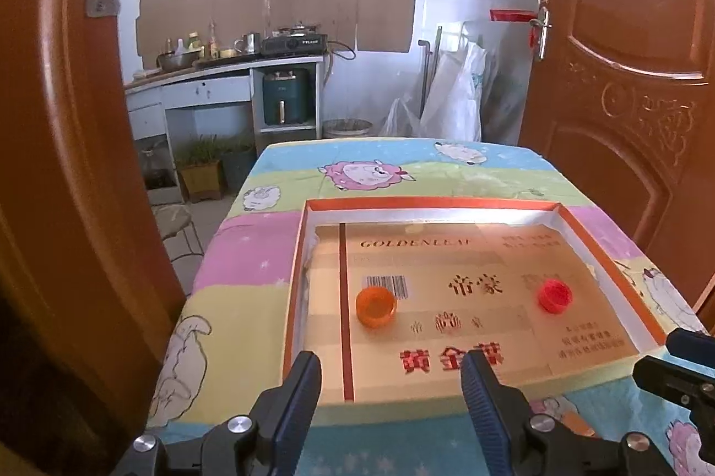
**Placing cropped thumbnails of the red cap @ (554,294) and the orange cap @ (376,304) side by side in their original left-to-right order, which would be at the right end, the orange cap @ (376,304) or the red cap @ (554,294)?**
the red cap

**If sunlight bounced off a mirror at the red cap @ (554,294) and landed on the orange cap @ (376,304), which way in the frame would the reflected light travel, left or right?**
left

